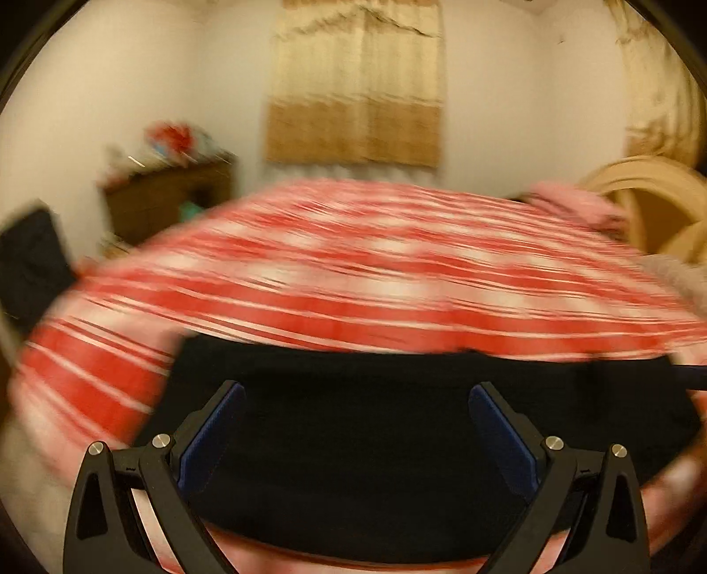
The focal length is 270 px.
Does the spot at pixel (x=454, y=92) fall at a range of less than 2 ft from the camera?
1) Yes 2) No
2
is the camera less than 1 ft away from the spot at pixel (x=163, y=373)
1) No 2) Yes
2
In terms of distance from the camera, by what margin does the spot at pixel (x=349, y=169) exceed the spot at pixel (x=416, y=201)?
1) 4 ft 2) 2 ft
1
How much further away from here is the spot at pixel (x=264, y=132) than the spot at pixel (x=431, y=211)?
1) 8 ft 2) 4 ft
2
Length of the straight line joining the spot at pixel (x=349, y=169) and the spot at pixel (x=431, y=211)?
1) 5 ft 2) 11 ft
1
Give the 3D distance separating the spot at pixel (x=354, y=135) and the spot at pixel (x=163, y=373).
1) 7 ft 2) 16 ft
1
